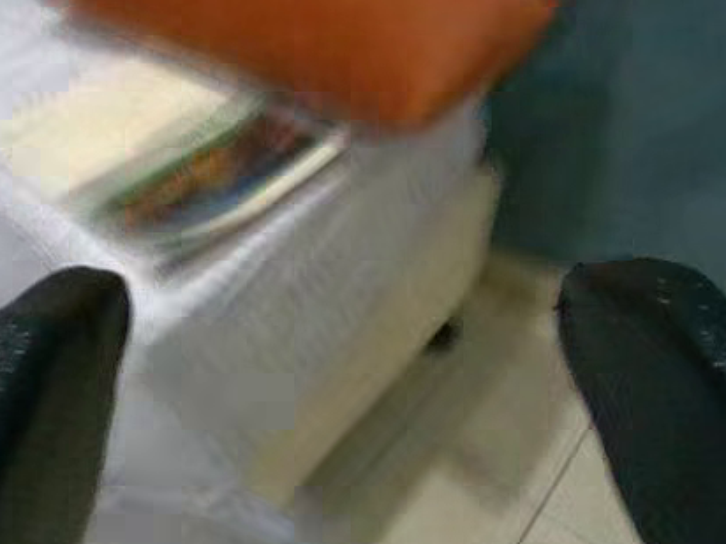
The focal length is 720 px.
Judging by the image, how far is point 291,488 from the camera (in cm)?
78.1

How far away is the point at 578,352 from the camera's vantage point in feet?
0.33

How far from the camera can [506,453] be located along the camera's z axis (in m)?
0.89

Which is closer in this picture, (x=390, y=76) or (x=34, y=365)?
(x=34, y=365)

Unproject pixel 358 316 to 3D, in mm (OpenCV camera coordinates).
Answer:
(-6, 43, 714)

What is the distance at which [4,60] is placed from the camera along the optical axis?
0.69 meters

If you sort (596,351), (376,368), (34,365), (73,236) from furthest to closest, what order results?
1. (376,368)
2. (73,236)
3. (596,351)
4. (34,365)

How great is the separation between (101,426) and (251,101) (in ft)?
1.83

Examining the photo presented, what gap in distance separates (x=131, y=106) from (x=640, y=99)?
0.56m

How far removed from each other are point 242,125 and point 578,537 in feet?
1.91

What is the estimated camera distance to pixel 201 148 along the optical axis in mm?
571

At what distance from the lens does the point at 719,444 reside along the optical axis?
7.1cm

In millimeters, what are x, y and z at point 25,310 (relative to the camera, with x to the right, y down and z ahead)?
(-37, 4, 76)

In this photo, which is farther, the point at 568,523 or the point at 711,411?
the point at 568,523

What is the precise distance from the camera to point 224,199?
532mm

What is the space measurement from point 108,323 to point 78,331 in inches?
0.54

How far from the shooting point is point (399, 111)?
1.820 ft

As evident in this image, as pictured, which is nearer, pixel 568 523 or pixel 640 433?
pixel 640 433

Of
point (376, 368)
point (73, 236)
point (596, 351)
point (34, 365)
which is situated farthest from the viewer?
point (376, 368)

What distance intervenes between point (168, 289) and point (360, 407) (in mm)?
400

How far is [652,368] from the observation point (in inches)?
3.19

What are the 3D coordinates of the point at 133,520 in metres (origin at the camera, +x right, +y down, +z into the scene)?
(-0.136, 0.146, 0.419)
